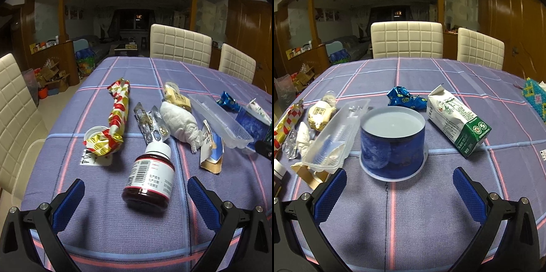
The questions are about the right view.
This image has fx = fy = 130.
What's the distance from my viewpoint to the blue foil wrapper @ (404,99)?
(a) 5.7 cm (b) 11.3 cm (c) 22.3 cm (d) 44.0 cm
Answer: c
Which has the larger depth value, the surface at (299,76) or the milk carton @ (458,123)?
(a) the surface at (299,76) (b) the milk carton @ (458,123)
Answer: a
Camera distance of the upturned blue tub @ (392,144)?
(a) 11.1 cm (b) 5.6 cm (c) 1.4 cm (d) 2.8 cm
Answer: a
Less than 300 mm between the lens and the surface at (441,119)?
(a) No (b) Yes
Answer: b
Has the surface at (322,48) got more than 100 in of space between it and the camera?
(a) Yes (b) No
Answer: b
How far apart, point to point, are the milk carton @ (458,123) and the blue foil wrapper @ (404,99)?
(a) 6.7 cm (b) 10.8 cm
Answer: b
